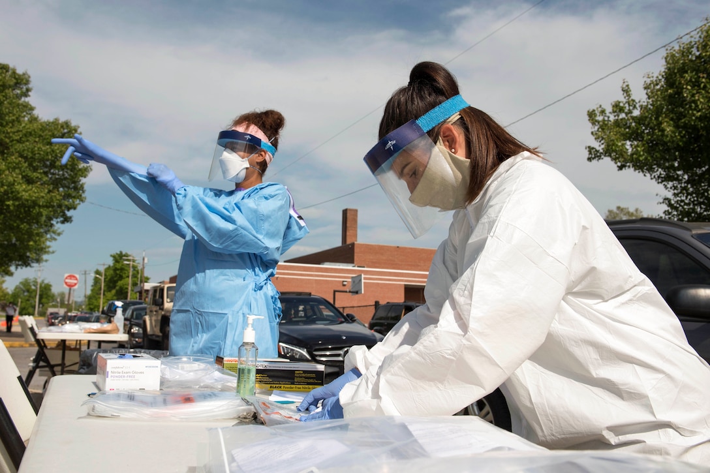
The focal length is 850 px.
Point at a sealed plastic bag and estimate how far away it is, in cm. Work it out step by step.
Position in the image: (169, 406)
Endpoints: (81, 404), (253, 408)
Size in pixels = √((253 - 81)² + (408 - 404)²) = 172 px
Real size ≈ 29.0 cm
Depth = focal length × real size / size in pixels = 850 × 29.0 / 172 = 143.3 cm
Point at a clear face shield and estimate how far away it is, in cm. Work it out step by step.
Position in the image: (419, 170)
Endpoints: (416, 237), (424, 115)
Size in pixels = √((424 - 416)² + (237 - 115)²) = 122 px
Real size ≈ 21.2 cm
Depth = focal length × real size / size in pixels = 850 × 21.2 / 122 = 147.7 cm
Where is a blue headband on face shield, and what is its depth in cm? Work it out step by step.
Position in the image: (411, 133)
Endpoints: (365, 163), (462, 97)
Size in pixels = √((462 - 365)² + (163 - 97)²) = 117 px
Real size ≈ 19.6 cm
Depth = focal length × real size / size in pixels = 850 × 19.6 / 117 = 142.4 cm
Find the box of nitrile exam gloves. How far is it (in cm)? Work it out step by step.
Position in the image: (281, 374)
Endpoints: (217, 363), (324, 379)
Size in pixels = √((324 - 217)² + (379 - 363)²) = 108 px
Real size ≈ 21.9 cm
Depth = focal length × real size / size in pixels = 850 × 21.9 / 108 = 172.4 cm
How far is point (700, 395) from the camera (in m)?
1.24
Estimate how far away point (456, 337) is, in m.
1.15
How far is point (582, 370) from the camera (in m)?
1.24
